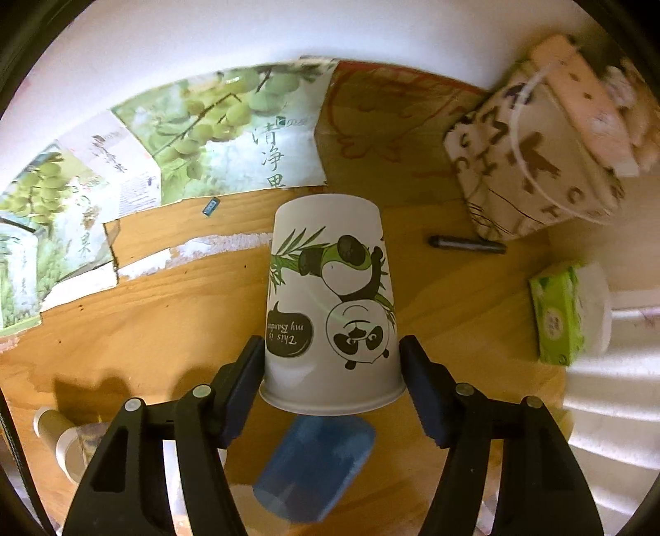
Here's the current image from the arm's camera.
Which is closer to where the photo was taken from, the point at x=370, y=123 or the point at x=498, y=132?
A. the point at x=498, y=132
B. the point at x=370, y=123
A. the point at x=498, y=132

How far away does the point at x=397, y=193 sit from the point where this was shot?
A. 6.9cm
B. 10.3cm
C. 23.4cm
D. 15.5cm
C. 23.4cm

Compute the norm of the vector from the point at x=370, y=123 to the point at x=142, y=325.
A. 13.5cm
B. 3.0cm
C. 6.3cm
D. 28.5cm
D. 28.5cm

